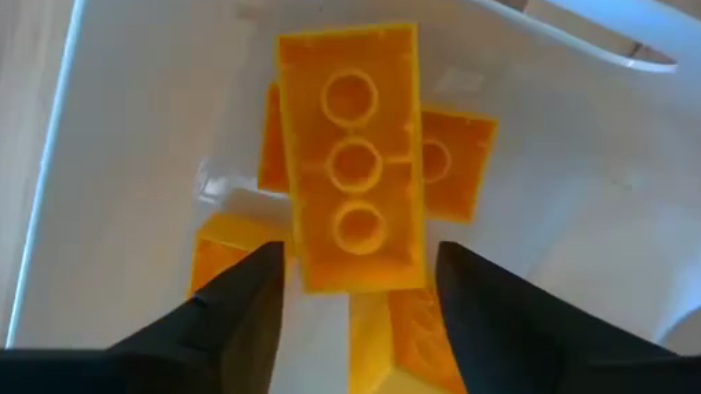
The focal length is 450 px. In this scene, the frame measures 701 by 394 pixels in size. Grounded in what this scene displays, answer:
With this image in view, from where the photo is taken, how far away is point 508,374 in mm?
78

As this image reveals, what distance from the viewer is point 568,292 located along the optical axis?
176 millimetres

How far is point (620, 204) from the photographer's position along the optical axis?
16.3 cm

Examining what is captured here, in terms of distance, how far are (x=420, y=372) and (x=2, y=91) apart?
173mm

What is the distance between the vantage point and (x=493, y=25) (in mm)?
144

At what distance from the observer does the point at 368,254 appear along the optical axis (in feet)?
0.338

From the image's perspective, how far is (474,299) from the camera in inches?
3.47

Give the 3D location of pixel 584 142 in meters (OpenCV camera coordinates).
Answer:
(0.079, -0.019, 0.155)

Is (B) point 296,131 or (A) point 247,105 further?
(A) point 247,105

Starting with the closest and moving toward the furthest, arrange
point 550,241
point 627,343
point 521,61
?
point 627,343 < point 521,61 < point 550,241

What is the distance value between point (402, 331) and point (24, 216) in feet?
0.509

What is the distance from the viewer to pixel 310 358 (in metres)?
0.185

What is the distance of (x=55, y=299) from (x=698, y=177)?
253 millimetres

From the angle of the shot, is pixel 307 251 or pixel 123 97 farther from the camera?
pixel 123 97

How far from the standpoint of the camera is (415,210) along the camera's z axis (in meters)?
0.102

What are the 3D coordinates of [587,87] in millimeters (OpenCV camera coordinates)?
(78, -36, 149)

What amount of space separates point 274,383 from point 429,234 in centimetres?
9.3

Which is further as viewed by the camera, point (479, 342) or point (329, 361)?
point (329, 361)

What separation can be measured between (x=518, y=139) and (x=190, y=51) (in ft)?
0.381

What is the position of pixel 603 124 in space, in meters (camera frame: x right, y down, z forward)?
(0.085, -0.024, 0.153)

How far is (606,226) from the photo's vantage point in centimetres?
16.6

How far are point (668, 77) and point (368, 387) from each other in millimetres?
137

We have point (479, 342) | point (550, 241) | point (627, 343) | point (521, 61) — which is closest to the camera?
point (627, 343)
